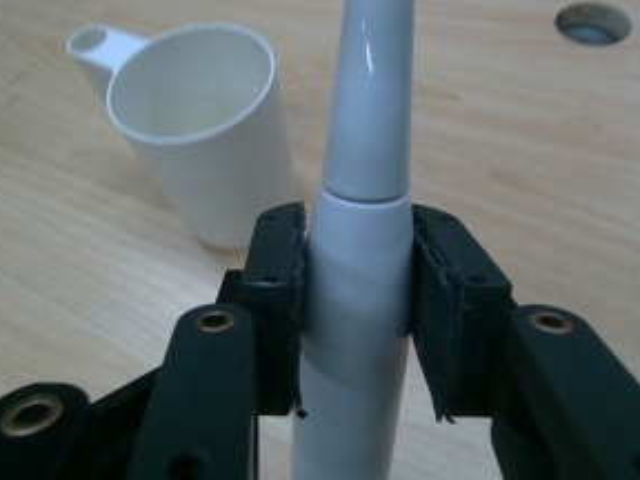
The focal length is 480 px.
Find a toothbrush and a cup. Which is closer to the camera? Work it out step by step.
Toothbrush: pixel (354, 338), depth ≈ 9.0 cm
Cup: pixel (183, 83), depth ≈ 24.7 cm
Compare the depths: 9.0 < 24.7
Closer to the camera: toothbrush
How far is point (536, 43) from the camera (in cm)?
33.4
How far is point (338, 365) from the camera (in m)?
0.092
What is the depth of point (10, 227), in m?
0.304
